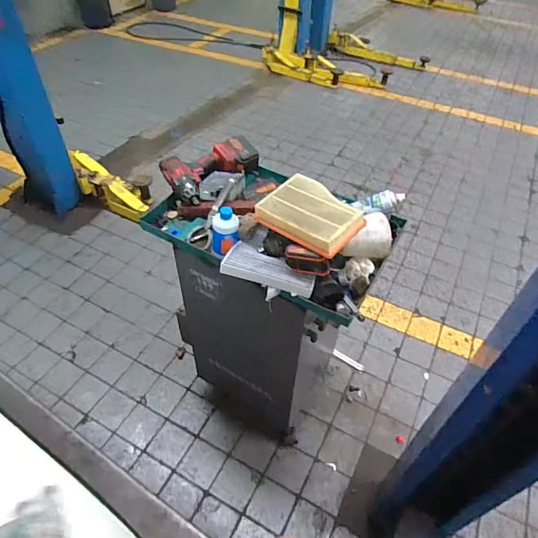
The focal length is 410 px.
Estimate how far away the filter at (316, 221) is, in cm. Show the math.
Edges: (270, 192), (353, 237)
Physical size across the view ≈ 23.6 cm
Size in the image = sqrt((353 - 270)^2 + (237 - 192)^2) = 94 px
Distance = focal length * physical size / size in the image = 410 * 23.6 / 94 = 102.9 cm
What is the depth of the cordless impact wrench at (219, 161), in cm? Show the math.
Edges: (170, 187), (249, 141)
Physical size across the view ≈ 29.0 cm
Size in the image = sqrt((249 - 170)^2 + (187 - 141)^2) = 91 px
Distance = focal length * physical size / size in the image = 410 * 29.0 / 91 = 130.7 cm
